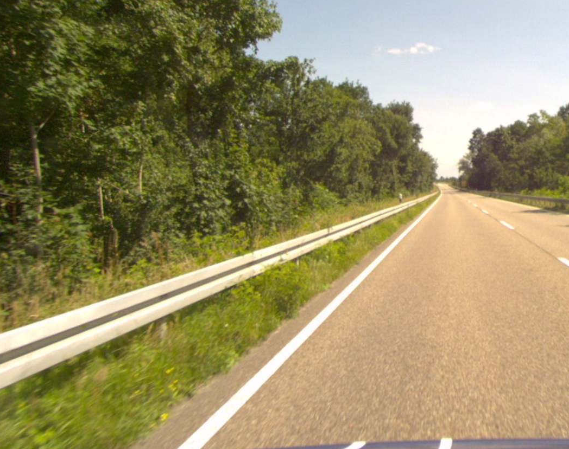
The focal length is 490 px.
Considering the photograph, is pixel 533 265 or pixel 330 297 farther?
pixel 533 265

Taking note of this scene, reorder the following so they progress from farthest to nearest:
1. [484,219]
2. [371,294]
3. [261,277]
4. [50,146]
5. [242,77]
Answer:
[484,219] > [242,77] > [50,146] > [371,294] > [261,277]

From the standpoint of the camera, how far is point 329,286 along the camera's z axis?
27.9ft

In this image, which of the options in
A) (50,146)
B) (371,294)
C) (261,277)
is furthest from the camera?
(50,146)

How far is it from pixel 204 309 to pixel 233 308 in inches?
18.8

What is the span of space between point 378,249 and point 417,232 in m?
4.81

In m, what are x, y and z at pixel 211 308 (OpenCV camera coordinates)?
(-0.70, 0.90, 5.91)

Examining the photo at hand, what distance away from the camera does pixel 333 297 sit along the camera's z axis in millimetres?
8028

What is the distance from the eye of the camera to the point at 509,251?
11096mm

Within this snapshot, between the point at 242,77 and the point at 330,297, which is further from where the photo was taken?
the point at 242,77

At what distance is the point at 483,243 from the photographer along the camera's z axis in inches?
518

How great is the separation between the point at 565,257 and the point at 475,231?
6.76 meters

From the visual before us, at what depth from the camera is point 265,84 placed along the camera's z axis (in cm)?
1267

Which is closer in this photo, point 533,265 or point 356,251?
point 533,265

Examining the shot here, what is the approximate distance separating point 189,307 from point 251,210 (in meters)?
8.82

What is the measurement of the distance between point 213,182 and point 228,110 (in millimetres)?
1958

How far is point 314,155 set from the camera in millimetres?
36878

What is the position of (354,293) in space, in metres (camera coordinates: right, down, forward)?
(1.14, 1.12, 8.13)

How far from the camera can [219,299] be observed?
5.97 m

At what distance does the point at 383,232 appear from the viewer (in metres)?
15.7

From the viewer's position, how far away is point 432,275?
9193mm

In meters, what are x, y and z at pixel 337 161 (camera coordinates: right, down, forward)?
(3.91, -4.51, 36.46)

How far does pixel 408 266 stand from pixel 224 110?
239 inches
